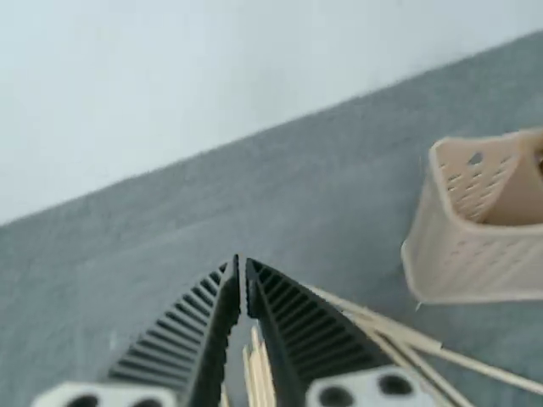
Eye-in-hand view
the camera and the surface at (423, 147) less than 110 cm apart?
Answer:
Yep
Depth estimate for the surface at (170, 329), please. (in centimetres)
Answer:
9.5 cm
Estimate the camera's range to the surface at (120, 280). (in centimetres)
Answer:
42.7 cm
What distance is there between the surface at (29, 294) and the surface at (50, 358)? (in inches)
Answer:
3.3 in
